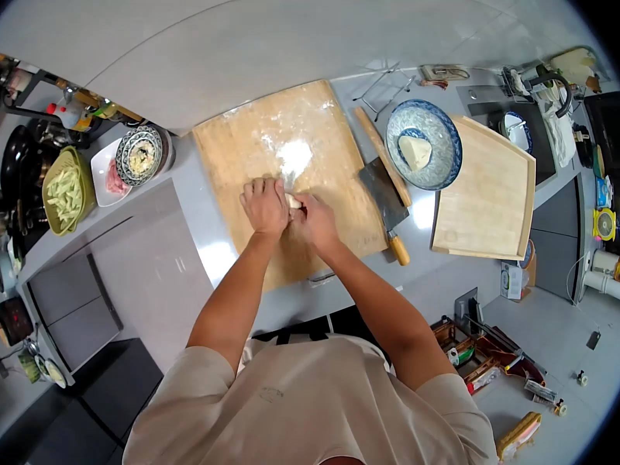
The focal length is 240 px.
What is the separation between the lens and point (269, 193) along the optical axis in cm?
48.5

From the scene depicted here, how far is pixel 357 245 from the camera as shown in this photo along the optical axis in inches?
22.82

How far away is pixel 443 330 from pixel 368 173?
57.35 inches

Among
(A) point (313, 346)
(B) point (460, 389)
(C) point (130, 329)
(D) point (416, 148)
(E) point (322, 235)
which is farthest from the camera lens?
(C) point (130, 329)

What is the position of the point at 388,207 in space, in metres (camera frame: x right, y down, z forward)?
(0.198, -0.062, 0.571)

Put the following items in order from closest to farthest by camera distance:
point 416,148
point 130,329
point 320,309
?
point 416,148
point 320,309
point 130,329

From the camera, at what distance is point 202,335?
0.302 meters

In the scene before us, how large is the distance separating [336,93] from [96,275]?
1.909m

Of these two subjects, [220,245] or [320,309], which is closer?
[220,245]

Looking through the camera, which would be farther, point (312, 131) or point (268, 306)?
point (268, 306)

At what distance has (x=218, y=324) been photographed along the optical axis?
319mm

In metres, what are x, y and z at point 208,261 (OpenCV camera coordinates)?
(-0.259, 0.075, 0.567)

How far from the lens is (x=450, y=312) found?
1.557 meters

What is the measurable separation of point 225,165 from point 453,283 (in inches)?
70.07

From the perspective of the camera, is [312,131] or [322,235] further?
[312,131]

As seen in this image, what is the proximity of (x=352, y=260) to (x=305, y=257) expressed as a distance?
0.162 metres

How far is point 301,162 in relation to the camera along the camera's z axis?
538 mm

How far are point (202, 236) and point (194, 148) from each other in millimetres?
226

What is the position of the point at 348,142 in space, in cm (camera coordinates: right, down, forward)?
(9.4, -21.5, 53.9)

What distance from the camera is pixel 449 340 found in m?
1.436

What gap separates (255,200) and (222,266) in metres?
0.204

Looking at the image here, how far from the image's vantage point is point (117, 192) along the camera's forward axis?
487mm

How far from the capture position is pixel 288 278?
1.909 ft
